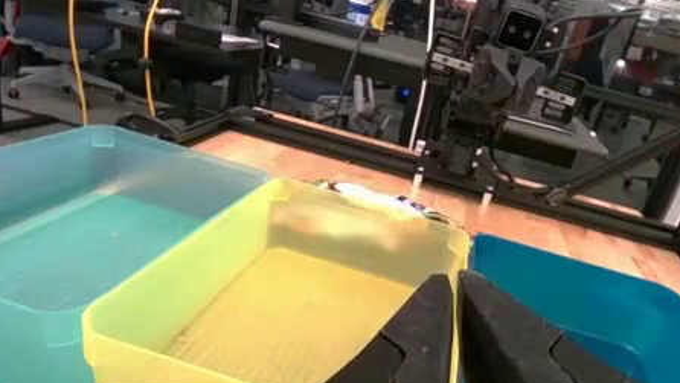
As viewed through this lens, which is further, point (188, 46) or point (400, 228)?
point (188, 46)

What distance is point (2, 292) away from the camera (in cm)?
35.8

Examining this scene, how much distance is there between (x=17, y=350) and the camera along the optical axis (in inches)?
10.11

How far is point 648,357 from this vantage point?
393mm

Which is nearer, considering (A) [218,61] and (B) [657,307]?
(B) [657,307]

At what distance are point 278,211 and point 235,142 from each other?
31.1cm

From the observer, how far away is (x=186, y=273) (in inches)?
13.07

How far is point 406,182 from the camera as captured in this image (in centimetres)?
74.9

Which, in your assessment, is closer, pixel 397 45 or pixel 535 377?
pixel 535 377

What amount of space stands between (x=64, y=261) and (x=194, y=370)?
0.761ft

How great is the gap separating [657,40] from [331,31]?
242.9cm

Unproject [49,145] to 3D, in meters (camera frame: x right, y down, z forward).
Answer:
(-0.252, -0.040, 0.459)

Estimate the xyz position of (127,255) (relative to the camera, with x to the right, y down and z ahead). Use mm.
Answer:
(-173, 53, 423)

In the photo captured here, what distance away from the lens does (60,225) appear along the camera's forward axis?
0.448m

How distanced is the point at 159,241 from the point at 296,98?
5.975ft

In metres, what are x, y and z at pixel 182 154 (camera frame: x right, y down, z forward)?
(-0.149, -0.034, 0.490)

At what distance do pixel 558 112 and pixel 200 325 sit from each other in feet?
1.519

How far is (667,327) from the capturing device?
38.7 centimetres

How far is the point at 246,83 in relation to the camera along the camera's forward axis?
2097mm

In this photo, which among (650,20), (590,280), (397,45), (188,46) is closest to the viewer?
(590,280)

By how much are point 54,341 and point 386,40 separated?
1.116 metres

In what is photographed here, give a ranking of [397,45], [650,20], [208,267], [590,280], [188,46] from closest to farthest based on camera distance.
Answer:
[208,267], [590,280], [397,45], [188,46], [650,20]

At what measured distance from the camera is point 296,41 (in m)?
1.122
